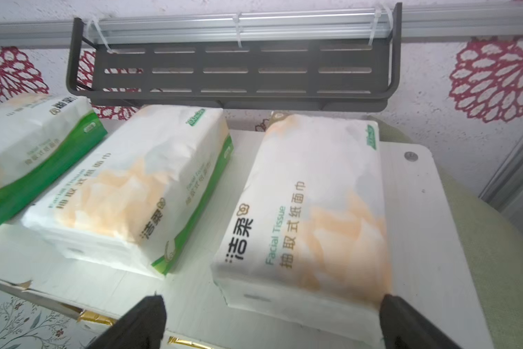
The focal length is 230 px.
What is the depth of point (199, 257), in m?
0.177
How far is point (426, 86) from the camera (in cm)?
40.5
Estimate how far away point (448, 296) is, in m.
0.146
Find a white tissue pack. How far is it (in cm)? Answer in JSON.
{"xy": [301, 264], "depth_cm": 11.9}
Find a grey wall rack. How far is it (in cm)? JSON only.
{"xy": [329, 74], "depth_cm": 33.9}
